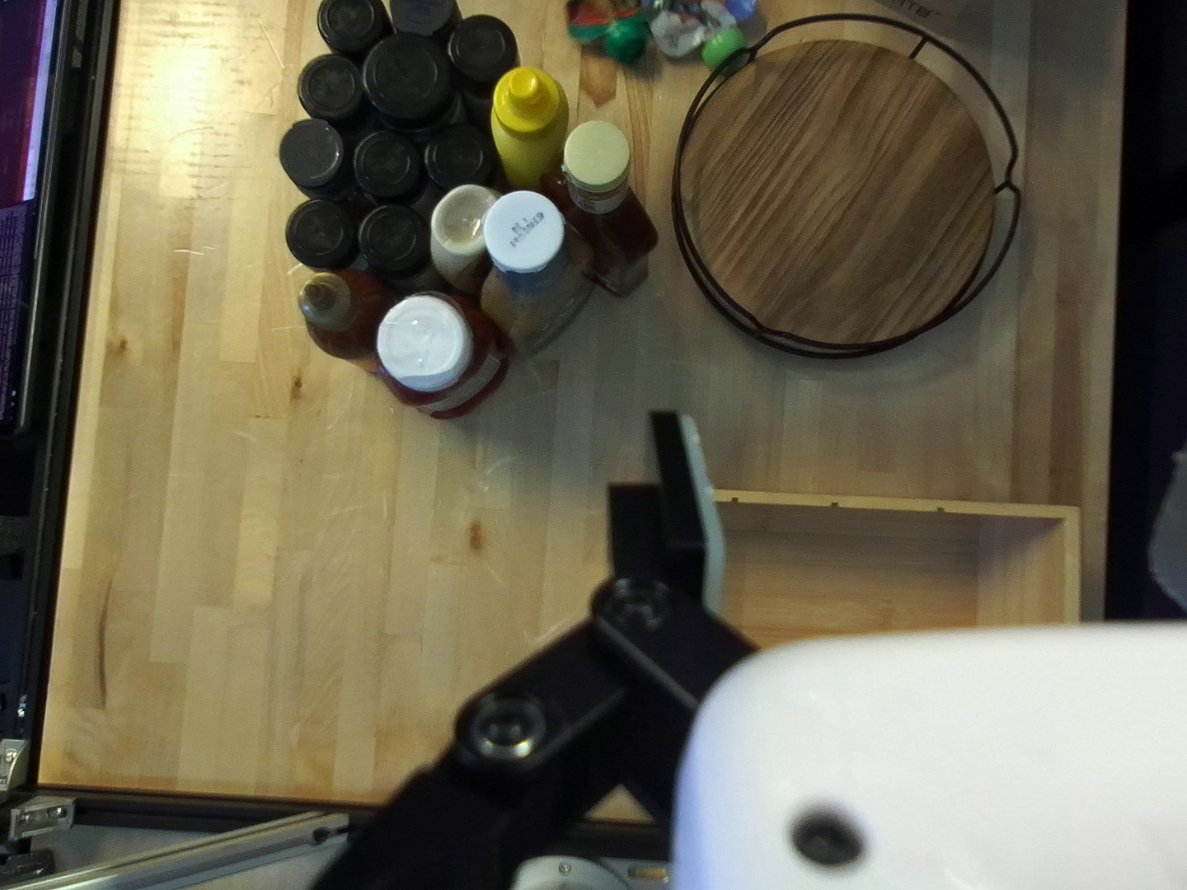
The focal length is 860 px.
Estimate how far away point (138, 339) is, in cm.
64.8
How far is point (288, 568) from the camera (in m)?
0.637
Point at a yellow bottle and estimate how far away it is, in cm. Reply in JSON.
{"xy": [527, 97], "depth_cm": 50.0}
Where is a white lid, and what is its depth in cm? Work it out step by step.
Position in the image: (423, 334)
Endpoints: (389, 311), (461, 375)
Span in pixels = sqrt((461 - 389)^2 + (375 - 311)^2) = 96 px
Real span: about 5.5 cm
Depth = focal length * real span / span in pixels = 860 * 5.5 / 96 = 49.3 cm
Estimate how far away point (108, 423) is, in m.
0.644
